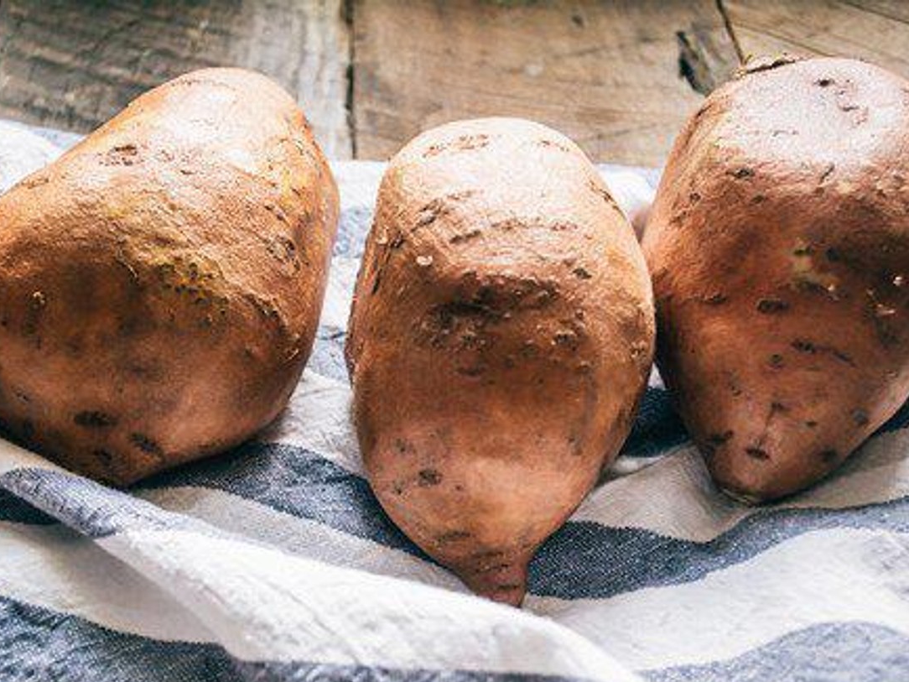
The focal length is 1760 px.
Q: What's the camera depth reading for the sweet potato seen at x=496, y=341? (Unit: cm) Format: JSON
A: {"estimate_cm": 44.0}
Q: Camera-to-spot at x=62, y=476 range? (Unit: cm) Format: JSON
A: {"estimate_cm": 46.8}
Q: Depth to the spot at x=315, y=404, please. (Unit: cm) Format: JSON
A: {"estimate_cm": 51.7}
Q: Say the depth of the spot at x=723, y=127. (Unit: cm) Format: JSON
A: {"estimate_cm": 49.0}
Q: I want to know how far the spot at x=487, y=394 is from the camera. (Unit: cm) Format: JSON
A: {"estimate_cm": 44.0}
